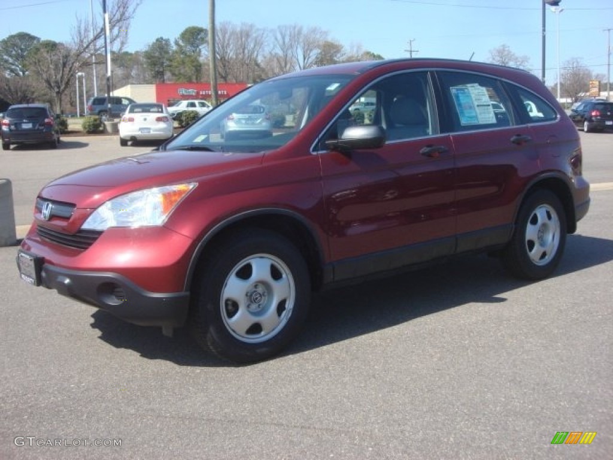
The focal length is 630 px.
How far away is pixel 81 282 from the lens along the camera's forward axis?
3.62 m

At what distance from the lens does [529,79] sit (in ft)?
19.1

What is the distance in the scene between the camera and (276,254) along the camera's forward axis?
396 centimetres

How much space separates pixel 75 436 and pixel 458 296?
3.33 m

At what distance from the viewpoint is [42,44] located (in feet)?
218

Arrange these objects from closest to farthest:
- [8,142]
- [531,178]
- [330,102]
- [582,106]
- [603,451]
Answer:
[603,451] < [330,102] < [531,178] < [8,142] < [582,106]

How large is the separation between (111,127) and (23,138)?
7364mm

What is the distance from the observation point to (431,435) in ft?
10.1

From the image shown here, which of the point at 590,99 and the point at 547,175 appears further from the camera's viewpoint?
the point at 590,99

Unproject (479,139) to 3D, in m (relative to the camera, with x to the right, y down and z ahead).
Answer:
(1.39, -0.73, 5.04)

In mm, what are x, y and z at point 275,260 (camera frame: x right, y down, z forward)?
(-196, 196, 3973)

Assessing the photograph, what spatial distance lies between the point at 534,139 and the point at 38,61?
36902 mm

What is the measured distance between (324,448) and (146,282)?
4.48 ft

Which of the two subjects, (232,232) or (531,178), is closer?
(232,232)

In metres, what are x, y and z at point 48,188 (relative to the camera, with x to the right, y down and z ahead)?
(-1.75, -0.28, 4.24)

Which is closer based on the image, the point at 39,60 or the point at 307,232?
the point at 307,232

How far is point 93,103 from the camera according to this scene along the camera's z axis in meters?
44.4

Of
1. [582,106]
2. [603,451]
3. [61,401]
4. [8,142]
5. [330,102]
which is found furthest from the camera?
[582,106]

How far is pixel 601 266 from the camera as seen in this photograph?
6230 millimetres

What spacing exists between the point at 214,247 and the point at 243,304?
40 cm

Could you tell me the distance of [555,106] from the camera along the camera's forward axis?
5879 mm

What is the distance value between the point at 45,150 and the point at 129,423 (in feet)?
68.4

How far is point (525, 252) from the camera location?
5.50 m
